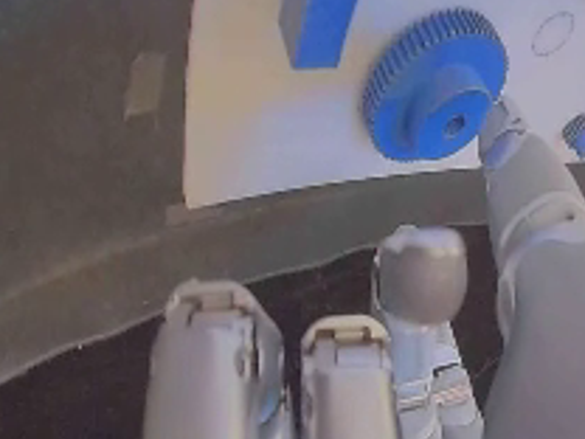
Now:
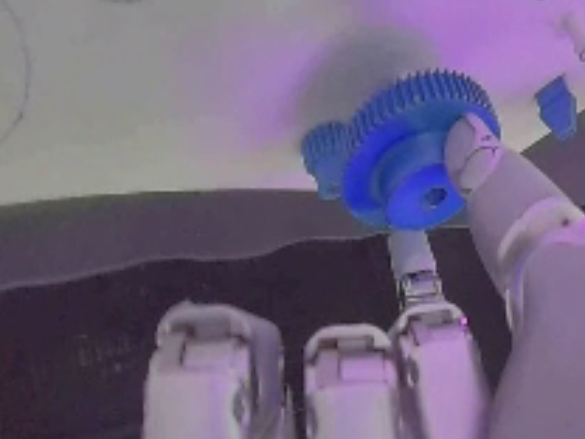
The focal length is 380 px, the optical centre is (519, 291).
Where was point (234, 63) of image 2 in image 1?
[558, 84]
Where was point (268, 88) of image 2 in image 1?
[564, 96]
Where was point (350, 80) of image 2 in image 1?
out of view
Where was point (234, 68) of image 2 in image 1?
[556, 87]
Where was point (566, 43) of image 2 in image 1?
out of view
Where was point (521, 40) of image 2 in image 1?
out of view
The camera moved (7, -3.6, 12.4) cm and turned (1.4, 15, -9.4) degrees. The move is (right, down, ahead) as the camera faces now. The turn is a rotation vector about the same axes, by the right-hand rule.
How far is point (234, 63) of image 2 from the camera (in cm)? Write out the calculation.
Same point in image 1: (558, 84)
Lens distortion: too large to triangulate
Depth by eye ≈ 8.8 cm
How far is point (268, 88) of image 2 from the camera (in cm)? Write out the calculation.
Same point in image 1: (564, 96)
Lens distortion: too large to triangulate
Depth by eye ≈ 10.7 cm
